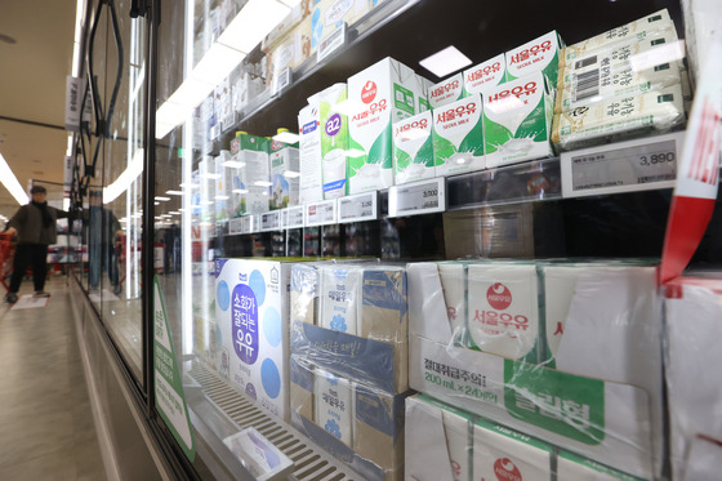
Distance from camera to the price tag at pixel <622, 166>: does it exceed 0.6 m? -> No.
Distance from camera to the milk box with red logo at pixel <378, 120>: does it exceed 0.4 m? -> Yes.
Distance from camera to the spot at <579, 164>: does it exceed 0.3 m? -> Yes.
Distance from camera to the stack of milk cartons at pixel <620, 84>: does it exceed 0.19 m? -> Yes.
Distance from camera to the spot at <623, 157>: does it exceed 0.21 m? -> Yes.
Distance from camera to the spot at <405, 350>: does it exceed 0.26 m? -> Yes.
